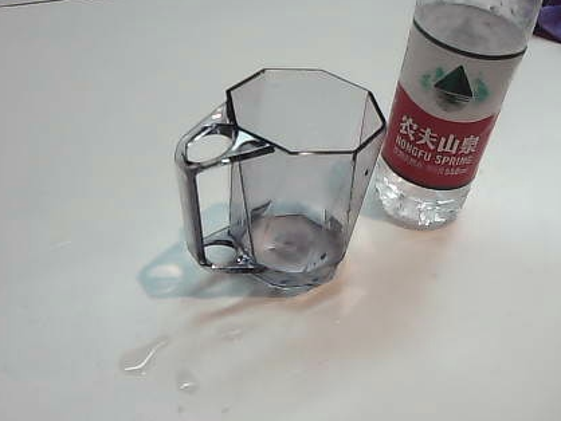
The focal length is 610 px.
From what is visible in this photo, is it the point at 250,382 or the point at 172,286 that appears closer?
the point at 250,382

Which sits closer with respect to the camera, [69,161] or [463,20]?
[463,20]

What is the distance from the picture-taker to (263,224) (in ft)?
1.03

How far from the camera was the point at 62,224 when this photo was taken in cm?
37.3

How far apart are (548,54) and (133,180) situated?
0.45 meters

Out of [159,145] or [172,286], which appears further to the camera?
[159,145]

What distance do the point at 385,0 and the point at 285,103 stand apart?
1.315 ft

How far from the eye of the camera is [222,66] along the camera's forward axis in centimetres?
53.2

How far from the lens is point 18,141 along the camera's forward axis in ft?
1.41

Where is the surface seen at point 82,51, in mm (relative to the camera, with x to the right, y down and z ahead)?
(-160, -129, 527)

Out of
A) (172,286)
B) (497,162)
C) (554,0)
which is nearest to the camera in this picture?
(172,286)

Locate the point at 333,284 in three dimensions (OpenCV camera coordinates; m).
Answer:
(0.031, 0.044, 0.354)

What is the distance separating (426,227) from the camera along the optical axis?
0.40m

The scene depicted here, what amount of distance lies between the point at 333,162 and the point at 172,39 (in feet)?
1.06

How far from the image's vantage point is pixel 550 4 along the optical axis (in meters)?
0.69

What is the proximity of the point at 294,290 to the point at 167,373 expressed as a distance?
86 mm

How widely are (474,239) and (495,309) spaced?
0.06 m

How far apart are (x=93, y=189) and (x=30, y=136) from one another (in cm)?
7.2

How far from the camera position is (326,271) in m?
0.35

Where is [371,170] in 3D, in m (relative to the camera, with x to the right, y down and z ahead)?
(0.046, -0.020, 0.310)

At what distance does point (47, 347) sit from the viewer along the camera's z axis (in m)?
0.31

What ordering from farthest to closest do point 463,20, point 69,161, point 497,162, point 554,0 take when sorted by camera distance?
1. point 554,0
2. point 497,162
3. point 69,161
4. point 463,20

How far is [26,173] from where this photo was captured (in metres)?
0.41
